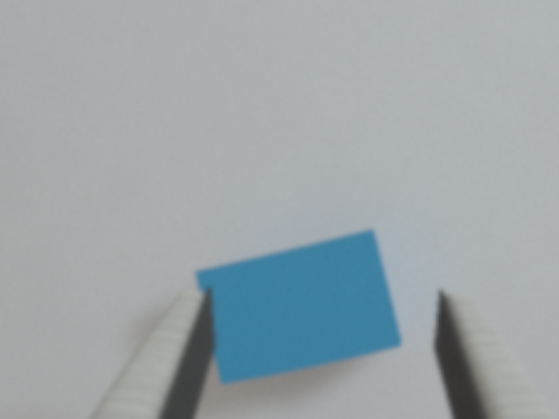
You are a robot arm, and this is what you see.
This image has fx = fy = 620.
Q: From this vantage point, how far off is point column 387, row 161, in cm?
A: about 16.6 centimetres
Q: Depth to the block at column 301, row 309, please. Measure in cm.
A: about 14.7 centimetres
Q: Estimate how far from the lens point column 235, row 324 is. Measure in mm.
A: about 149 millimetres
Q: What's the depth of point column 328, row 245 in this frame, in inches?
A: about 5.8 inches
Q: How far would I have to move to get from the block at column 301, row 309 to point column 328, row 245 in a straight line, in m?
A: about 0.017 metres
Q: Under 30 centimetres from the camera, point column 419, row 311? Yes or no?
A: yes
